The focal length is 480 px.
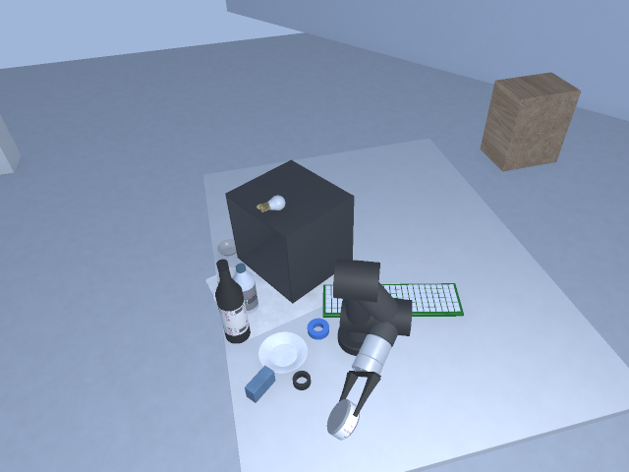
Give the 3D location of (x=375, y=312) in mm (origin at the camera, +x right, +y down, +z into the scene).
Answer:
(146, 180, 1132)

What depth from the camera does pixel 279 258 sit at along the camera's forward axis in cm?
169.3

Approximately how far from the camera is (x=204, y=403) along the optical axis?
6.648ft

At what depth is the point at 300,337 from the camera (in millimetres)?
1416

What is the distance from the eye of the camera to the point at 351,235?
1593mm

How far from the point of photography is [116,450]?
1.886 metres

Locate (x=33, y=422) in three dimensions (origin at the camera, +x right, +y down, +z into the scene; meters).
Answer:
(-1.168, 0.775, 1.989)

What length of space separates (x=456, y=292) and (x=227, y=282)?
2.413 ft

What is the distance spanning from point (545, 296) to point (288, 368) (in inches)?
33.58

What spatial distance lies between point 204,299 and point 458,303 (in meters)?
1.410

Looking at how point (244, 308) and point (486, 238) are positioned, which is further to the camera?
point (486, 238)

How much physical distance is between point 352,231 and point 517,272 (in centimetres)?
57.6

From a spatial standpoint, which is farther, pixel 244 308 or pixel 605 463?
pixel 605 463

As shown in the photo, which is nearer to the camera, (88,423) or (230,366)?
(230,366)

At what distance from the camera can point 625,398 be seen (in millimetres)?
1257

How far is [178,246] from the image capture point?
9.149 ft

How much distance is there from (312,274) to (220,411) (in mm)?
851

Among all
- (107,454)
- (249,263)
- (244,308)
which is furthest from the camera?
(107,454)

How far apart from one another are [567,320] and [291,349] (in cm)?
84.4

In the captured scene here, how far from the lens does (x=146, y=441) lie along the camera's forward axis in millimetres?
1912

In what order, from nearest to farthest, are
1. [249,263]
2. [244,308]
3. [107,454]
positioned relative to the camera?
[244,308], [249,263], [107,454]

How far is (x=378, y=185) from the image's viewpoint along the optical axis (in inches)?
79.55

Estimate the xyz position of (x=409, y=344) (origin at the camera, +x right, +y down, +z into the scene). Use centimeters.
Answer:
(27.9, 32.0, 140.8)
